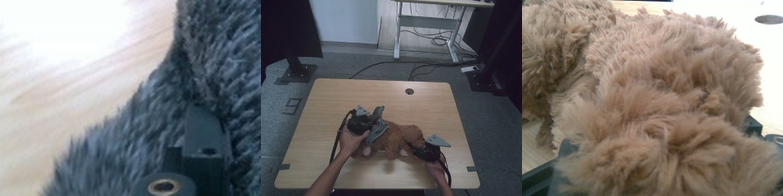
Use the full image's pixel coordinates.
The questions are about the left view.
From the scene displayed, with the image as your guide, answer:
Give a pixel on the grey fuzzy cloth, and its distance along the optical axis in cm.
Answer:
[256,33], 9.5 cm

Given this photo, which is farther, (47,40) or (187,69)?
(47,40)

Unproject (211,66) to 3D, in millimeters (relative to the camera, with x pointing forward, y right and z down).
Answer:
(101, 21, -8)

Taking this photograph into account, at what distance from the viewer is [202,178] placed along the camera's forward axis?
0.082 metres

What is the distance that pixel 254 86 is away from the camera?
3.70 inches

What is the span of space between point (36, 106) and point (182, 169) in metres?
0.199

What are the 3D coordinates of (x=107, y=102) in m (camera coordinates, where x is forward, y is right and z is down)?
(0.267, -0.013, 0.003)

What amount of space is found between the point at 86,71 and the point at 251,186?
207 mm

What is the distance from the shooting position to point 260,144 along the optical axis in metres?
0.092

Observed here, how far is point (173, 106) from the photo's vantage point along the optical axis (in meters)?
0.124

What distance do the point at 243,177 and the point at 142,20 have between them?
0.235 meters

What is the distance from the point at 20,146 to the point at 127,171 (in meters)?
0.149

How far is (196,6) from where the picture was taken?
0.345 ft

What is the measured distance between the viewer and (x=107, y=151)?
124 mm

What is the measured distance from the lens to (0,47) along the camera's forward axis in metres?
0.308

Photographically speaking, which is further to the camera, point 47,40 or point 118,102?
point 47,40

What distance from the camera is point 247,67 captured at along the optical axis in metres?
0.095

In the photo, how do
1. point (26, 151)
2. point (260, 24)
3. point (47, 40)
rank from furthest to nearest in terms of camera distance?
point (47, 40) > point (26, 151) > point (260, 24)
